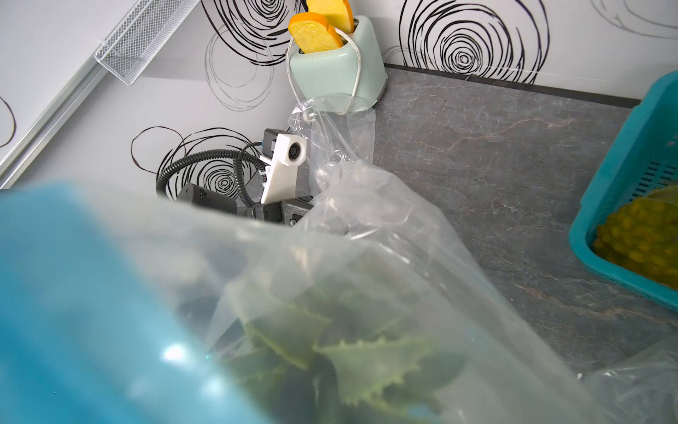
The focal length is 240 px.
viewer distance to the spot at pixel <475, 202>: 16.7 inches.
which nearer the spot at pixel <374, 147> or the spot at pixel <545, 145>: The spot at pixel <545, 145>.
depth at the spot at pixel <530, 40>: 17.0 inches.
